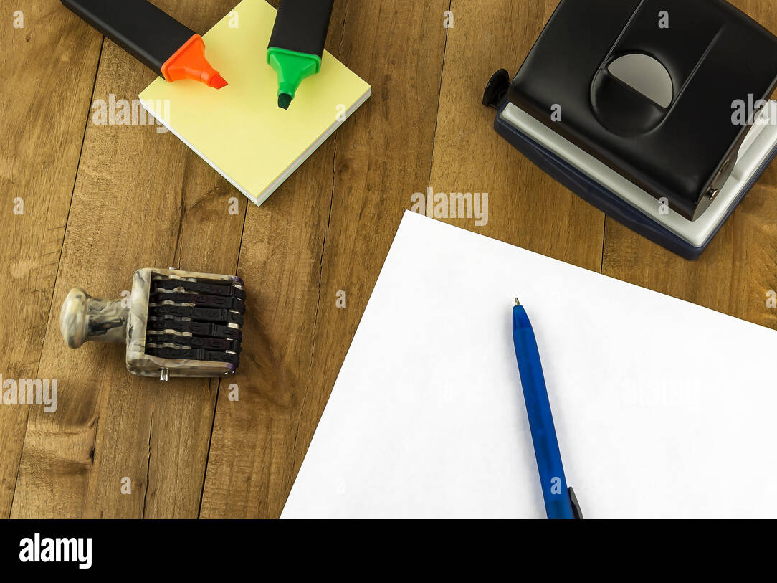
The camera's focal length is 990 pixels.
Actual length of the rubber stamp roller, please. 0.077 meters.
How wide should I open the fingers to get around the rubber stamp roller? 0.047 meters.
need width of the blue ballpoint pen 0.010 meters.
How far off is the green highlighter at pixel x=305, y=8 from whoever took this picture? 0.456 meters.
